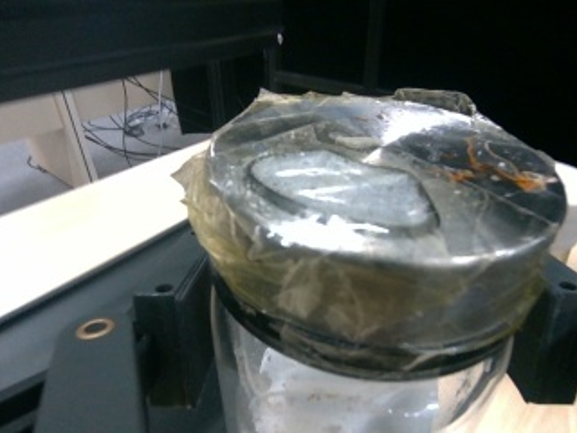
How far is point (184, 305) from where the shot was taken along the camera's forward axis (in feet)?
0.235

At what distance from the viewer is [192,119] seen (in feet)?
5.658

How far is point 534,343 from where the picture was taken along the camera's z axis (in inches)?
2.80

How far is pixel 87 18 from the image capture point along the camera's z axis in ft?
0.871

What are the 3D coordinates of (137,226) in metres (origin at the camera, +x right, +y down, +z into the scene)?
(-0.160, 0.011, 0.430)

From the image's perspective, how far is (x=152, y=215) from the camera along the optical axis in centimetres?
44.7

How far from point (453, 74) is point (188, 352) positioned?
0.824 metres

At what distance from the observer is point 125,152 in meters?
2.099

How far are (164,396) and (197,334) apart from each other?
1.3 cm

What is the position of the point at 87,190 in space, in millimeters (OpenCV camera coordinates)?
(-246, -32, 498)

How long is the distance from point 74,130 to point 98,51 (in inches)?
60.07

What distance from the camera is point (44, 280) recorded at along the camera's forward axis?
1.180ft

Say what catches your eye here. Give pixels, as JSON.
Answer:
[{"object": "taped silver lid", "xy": [375, 208]}]

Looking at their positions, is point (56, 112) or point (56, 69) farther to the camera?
point (56, 112)

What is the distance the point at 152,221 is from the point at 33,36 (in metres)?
0.222

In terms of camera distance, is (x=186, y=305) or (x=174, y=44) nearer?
(x=186, y=305)

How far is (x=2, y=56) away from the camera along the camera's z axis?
0.241m
